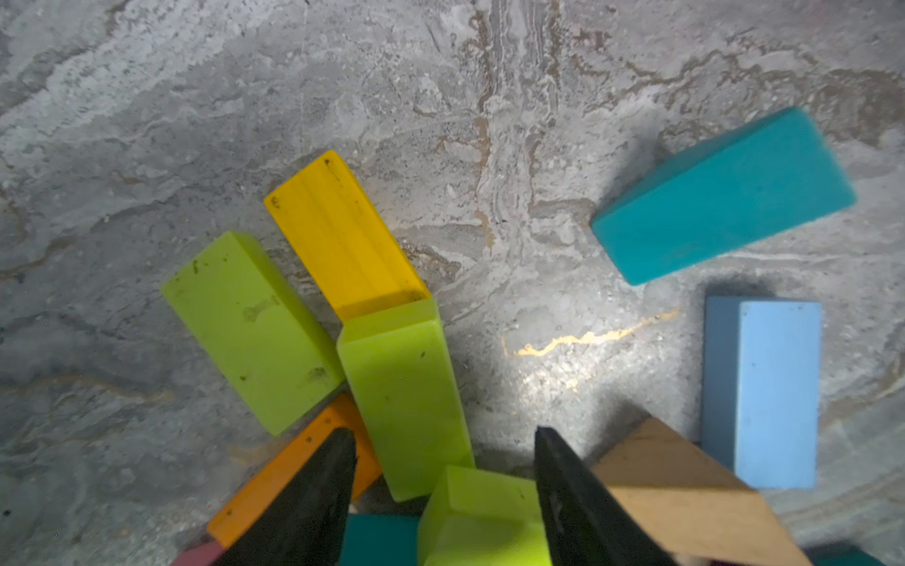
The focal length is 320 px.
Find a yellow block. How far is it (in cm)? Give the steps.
Location: (341, 238)
Edges: (307, 270), (382, 221)
Size in the image = √((382 - 307)² + (270 - 221)²) = 90 px
Physical size ≈ 3.0 cm
Distance = focal length × physical size / size in the image = 320 × 3.0 / 90 = 10.7 cm
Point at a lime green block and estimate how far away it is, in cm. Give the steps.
Location: (230, 295)
Edges: (199, 253), (314, 405)
Size in the image = √((314 - 199)² + (405 - 253)²) = 191 px
Physical size ≈ 6.1 cm
Distance = focal length × physical size / size in the image = 320 × 6.1 / 191 = 10.2 cm
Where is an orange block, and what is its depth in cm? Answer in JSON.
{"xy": [243, 510], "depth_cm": 10.8}
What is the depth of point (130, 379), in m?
0.12
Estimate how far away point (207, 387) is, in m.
0.12
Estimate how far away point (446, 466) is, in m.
0.10
